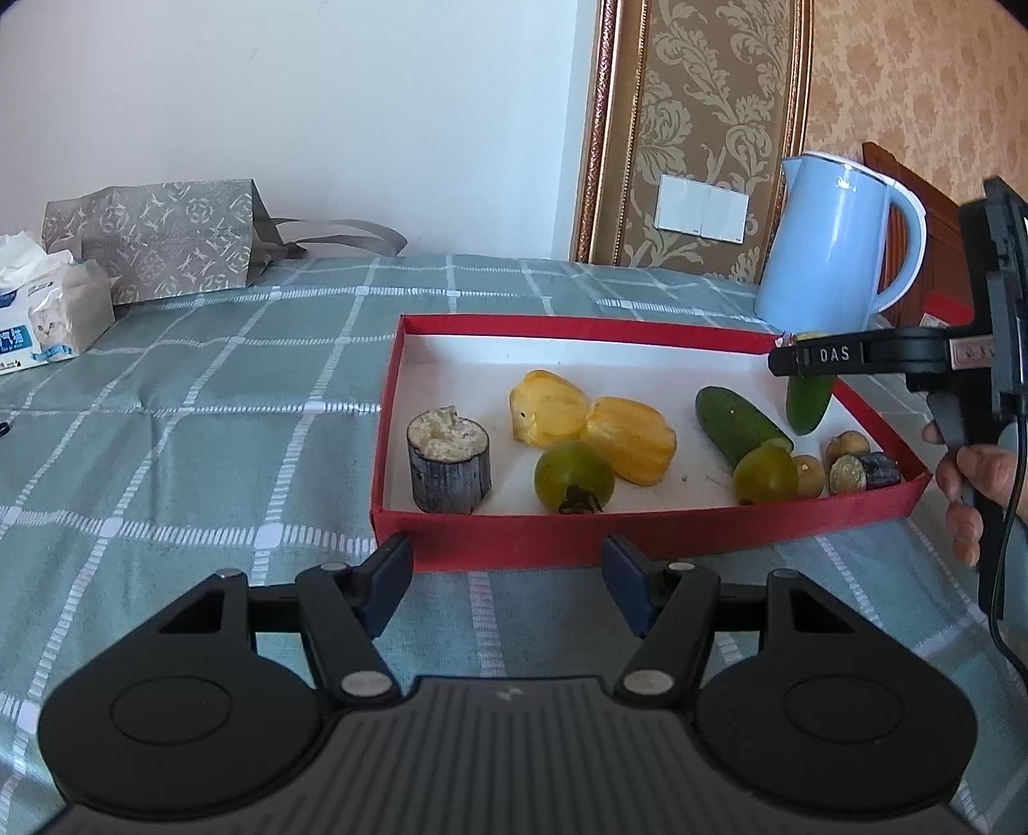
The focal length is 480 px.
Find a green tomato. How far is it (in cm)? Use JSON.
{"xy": [572, 474], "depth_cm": 19.4}
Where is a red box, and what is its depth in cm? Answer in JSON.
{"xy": [487, 540], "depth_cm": 16.9}
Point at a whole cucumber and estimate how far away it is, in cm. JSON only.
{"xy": [737, 427], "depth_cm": 24.8}
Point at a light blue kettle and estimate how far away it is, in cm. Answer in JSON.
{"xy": [822, 271], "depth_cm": 44.8}
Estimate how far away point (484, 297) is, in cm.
45.7
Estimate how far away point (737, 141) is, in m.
0.622
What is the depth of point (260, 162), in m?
0.606
